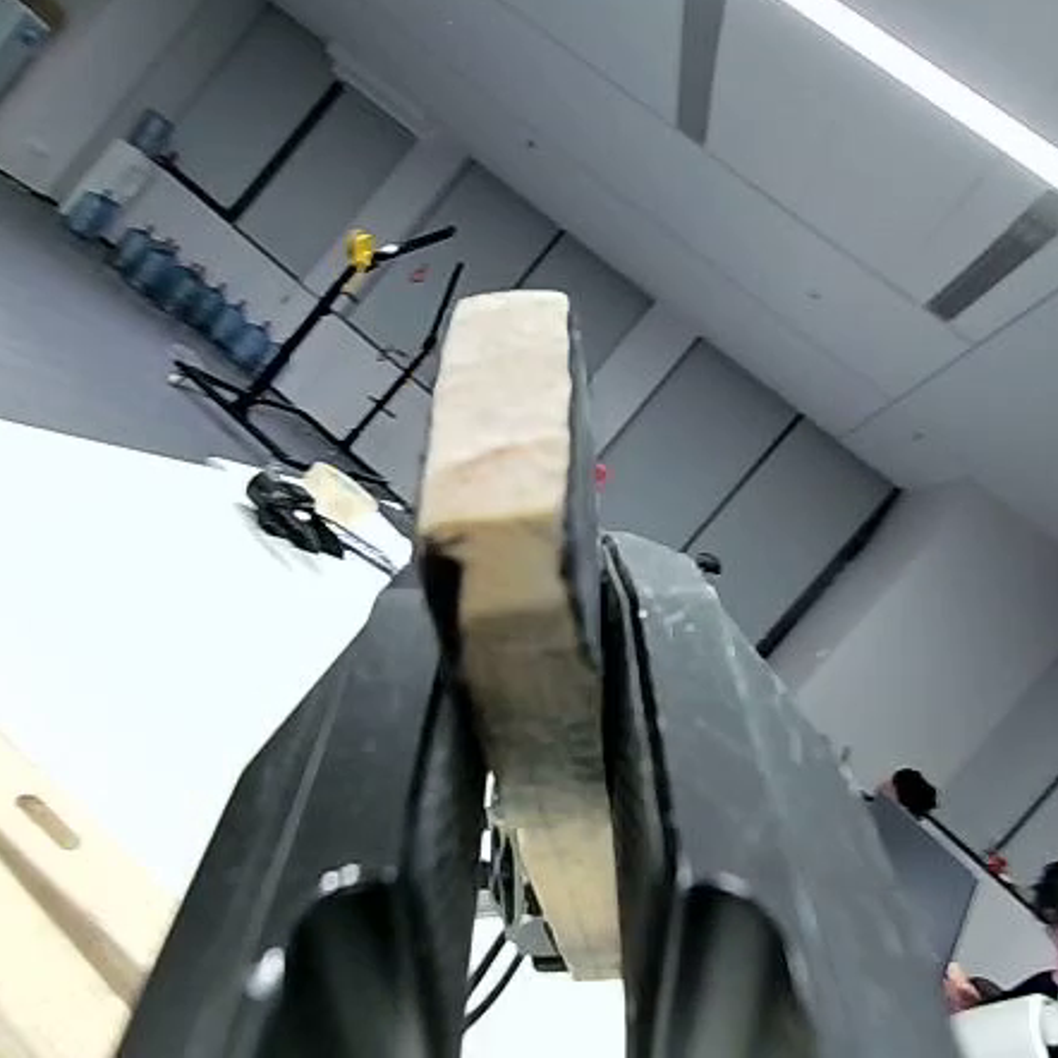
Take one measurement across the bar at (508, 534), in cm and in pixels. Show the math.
True size ≈ 7.0 cm
Edge pixels: (497, 294), (523, 863)
Size in pixels = √((523 - 497)² + (863 - 294)²) = 570 px
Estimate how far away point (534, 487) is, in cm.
6.0
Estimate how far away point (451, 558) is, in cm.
6.0
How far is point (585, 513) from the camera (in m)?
0.07
